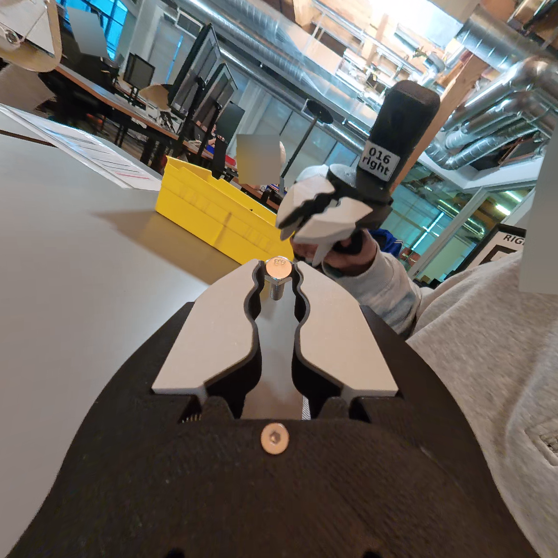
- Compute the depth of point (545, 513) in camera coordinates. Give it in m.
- approx. 0.152 m
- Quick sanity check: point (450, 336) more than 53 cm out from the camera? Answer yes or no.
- no
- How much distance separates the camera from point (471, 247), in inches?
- approx. 174.5 in
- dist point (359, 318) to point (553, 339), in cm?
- approx. 24.5 cm
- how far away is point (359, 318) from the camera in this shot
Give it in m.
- approx. 0.086 m
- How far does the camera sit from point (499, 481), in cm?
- approx. 18.2 cm
